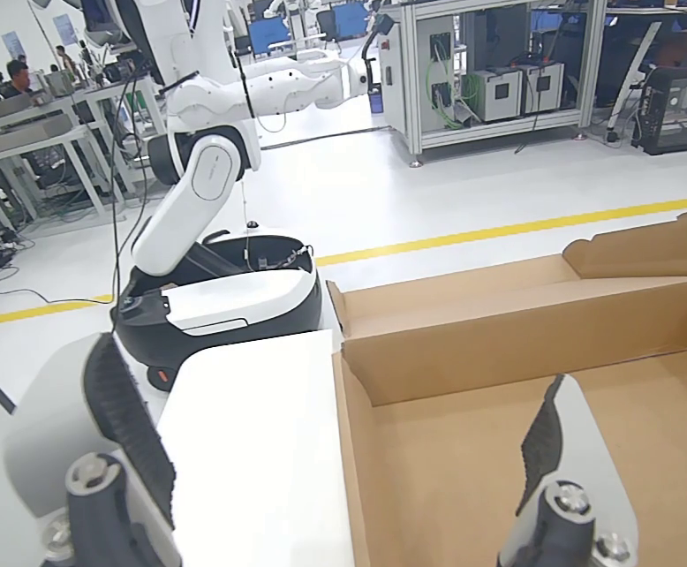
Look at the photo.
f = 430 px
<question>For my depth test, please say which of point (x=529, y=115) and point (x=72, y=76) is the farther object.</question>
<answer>point (x=72, y=76)</answer>
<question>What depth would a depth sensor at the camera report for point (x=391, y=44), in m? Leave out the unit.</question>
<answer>3.01</answer>
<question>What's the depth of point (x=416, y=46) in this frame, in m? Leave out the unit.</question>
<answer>2.80</answer>
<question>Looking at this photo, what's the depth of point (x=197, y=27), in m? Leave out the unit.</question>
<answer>1.05</answer>
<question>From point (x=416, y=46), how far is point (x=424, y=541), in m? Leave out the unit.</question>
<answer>3.03</answer>
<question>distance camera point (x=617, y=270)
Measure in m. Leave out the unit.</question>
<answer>0.48</answer>
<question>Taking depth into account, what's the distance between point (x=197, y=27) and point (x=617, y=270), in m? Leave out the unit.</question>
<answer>1.04</answer>
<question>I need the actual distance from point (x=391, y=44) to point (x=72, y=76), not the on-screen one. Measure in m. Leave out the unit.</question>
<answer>2.71</answer>
